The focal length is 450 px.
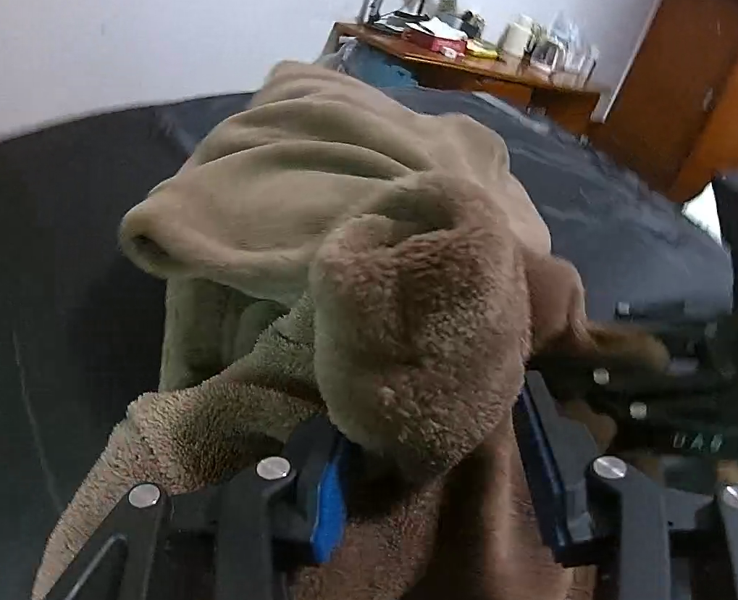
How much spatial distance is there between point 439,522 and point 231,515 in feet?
0.212

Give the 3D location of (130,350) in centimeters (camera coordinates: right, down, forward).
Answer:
(-10.9, 2.4, 17.9)

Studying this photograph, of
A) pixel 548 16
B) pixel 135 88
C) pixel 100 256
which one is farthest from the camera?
pixel 548 16

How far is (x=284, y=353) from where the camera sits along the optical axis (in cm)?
12.2

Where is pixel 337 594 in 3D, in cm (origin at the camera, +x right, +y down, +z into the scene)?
(-1.2, 7.8, 9.8)

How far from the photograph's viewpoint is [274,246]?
0.480ft

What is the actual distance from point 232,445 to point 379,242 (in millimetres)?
68

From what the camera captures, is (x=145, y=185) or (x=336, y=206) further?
(x=145, y=185)

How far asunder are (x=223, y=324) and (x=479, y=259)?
0.352ft

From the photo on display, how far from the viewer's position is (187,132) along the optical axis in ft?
1.080

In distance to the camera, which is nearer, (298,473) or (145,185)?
(298,473)

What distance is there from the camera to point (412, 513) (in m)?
0.106

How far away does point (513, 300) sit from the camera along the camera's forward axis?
0.086 metres

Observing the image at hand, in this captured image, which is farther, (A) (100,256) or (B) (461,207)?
(A) (100,256)

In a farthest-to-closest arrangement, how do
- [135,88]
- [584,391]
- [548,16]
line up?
[548,16], [135,88], [584,391]

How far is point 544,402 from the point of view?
0.093m

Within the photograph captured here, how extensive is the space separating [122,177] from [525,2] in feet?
7.492

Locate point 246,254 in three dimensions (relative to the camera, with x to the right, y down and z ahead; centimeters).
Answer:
(-4.0, -1.4, 14.1)

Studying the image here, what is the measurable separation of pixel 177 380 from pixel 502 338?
0.129 m

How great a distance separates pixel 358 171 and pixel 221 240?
0.058 m

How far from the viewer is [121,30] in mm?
922

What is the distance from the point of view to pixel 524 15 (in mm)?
1839

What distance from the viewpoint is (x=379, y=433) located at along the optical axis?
8.4 centimetres
